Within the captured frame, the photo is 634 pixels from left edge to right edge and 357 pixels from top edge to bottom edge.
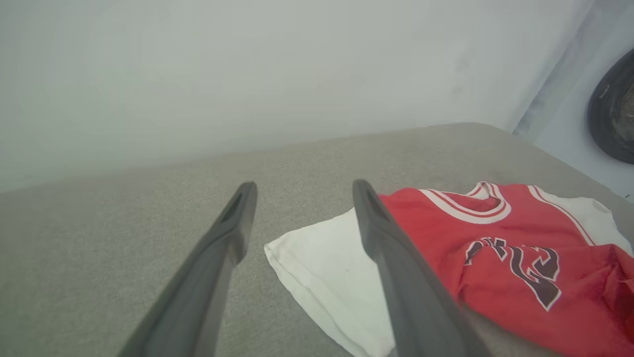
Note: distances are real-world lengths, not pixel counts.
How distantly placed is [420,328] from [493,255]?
0.760 ft

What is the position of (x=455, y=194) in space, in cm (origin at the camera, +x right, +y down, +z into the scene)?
(18.6, 3.1, 31.9)

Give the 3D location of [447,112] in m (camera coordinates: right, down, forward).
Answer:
(0.438, -0.193, 0.799)

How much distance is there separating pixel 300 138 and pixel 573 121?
1.08 m

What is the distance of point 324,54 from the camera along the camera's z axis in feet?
1.72

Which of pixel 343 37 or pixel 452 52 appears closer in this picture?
pixel 343 37

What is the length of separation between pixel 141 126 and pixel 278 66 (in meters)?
0.29

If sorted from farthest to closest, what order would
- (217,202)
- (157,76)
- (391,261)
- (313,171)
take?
1. (157,76)
2. (313,171)
3. (217,202)
4. (391,261)

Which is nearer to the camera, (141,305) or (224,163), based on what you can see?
(141,305)

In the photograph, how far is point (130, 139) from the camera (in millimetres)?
468

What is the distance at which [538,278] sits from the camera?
226 millimetres

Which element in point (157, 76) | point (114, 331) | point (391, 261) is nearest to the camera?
point (391, 261)

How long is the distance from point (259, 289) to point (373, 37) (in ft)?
1.81

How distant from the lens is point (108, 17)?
0.36 m

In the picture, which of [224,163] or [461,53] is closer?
[224,163]

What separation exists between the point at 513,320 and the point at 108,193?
455 mm

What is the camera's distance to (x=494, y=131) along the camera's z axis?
1.833 feet

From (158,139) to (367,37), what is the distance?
0.50m

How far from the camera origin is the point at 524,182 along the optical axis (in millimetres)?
394

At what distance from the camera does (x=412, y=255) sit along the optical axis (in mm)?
68

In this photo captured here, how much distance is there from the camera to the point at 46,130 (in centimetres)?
40.4

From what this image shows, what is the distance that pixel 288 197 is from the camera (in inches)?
12.33

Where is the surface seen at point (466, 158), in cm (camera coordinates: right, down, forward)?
(27.3, -2.1, 43.3)
